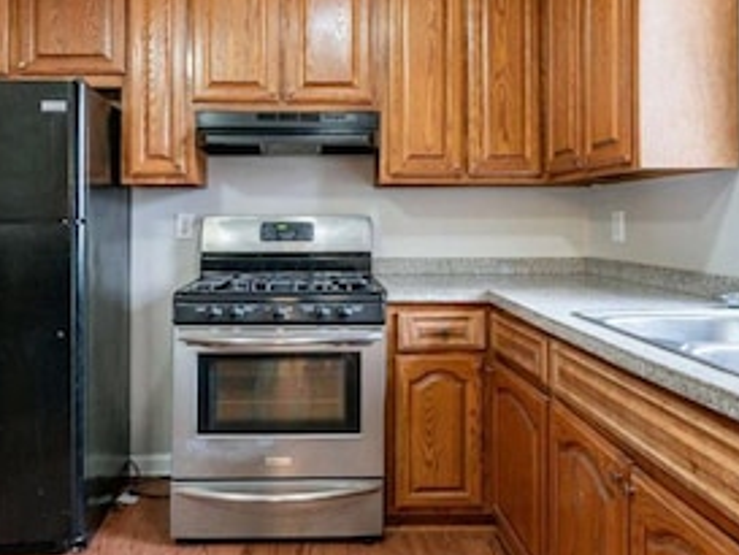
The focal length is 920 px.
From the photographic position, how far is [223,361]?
3.19 metres

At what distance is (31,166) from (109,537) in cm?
131

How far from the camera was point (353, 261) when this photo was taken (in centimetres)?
394

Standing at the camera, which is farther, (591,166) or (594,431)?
(591,166)

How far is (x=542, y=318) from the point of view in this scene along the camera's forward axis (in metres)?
2.48

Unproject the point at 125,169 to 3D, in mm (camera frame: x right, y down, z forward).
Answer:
(-960, -418, 3648)

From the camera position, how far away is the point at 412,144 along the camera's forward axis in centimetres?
372

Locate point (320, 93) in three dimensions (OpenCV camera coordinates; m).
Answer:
(-0.20, -0.71, 3.70)

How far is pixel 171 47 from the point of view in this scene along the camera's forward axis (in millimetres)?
3663

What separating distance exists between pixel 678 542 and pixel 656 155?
4.81 feet

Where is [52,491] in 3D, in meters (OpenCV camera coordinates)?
(-1.06, 0.71, 2.99)

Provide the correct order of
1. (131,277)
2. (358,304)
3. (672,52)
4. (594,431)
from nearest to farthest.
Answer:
(594,431) < (672,52) < (358,304) < (131,277)

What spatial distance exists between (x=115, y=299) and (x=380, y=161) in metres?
1.18

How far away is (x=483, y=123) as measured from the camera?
3.74 meters

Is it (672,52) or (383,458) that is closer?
(672,52)

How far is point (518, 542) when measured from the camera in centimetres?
285

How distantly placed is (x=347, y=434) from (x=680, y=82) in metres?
1.53

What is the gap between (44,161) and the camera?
303cm

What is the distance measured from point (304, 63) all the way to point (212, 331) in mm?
1185

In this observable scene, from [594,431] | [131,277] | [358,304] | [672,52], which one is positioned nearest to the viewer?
[594,431]

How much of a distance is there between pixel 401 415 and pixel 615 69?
1356 millimetres

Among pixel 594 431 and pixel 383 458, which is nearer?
pixel 594 431

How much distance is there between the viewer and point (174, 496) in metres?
3.14
